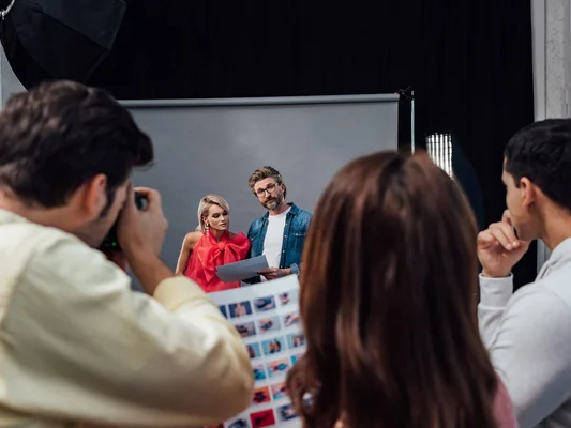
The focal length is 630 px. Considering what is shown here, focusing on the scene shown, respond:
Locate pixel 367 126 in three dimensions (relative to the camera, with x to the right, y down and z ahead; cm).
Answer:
(58, -62, 447)

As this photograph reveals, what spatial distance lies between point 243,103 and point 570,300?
371 centimetres

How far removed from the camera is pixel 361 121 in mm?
4477

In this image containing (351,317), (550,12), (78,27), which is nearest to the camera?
(351,317)

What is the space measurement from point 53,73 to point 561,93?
2870 mm

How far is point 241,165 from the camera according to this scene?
15.0ft

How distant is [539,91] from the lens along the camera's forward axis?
404 centimetres

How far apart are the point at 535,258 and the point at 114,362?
4.21m

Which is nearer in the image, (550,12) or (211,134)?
(550,12)

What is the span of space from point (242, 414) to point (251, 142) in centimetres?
370

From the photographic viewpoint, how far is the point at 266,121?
4543 mm

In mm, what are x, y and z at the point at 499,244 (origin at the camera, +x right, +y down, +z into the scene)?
(467, 67, 1371)

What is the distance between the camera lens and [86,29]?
209 cm

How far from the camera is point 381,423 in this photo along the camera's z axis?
2.14 feet

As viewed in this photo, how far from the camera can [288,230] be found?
4.05 meters

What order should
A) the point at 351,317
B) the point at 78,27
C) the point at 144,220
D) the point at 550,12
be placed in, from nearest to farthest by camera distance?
the point at 351,317, the point at 144,220, the point at 78,27, the point at 550,12

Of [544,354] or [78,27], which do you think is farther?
[78,27]

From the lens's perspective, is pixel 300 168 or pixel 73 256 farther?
pixel 300 168

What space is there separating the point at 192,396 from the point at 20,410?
18 centimetres

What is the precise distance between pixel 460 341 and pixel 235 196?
394 cm

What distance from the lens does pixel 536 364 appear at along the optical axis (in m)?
0.98

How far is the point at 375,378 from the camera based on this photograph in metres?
0.64

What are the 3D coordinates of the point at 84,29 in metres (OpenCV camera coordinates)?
(-0.66, -0.60, 2.09)
